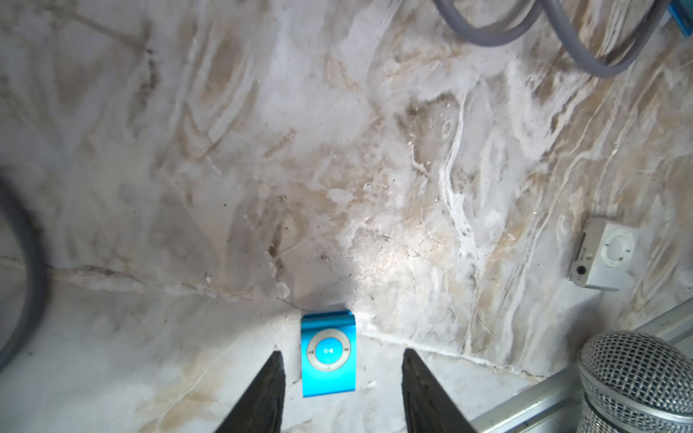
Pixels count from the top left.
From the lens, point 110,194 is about 10 cm away.
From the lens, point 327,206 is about 12 cm away.
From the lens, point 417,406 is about 8 cm away.
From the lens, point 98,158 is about 10 cm away.
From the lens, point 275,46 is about 10 cm away.
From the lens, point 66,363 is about 11 cm away.
